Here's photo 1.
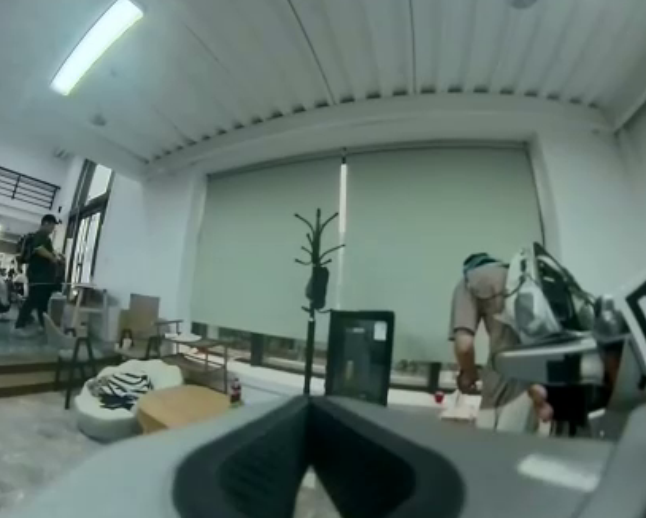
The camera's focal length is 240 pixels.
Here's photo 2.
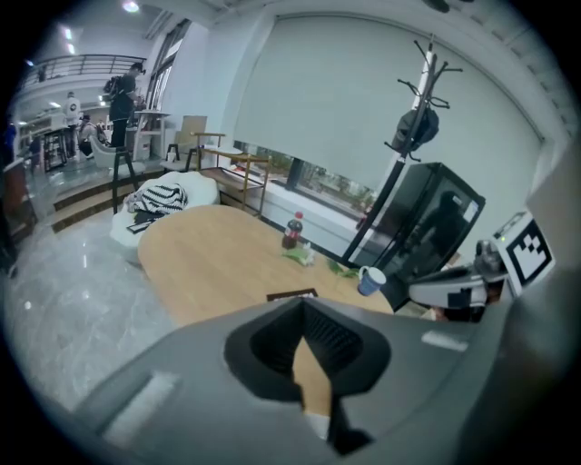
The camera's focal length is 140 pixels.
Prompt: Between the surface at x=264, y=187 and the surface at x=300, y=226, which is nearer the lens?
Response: The surface at x=300, y=226

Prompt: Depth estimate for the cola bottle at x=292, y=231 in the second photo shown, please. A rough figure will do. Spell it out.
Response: Forty-seven centimetres

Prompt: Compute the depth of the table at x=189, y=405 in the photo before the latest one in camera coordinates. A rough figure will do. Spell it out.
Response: One hundred two centimetres

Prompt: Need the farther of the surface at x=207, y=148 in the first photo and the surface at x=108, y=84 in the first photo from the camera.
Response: The surface at x=207, y=148 in the first photo

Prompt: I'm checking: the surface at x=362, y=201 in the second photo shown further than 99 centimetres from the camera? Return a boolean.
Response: True

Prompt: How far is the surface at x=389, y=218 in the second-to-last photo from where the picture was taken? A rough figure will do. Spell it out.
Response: One hundred ninety-four centimetres

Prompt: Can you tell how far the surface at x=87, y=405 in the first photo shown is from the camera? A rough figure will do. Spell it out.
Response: Ninety-seven centimetres

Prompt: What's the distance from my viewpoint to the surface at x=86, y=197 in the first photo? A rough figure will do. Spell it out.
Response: Three hundred ninety-six centimetres

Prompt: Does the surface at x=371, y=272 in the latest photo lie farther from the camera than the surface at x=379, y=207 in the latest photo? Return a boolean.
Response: False

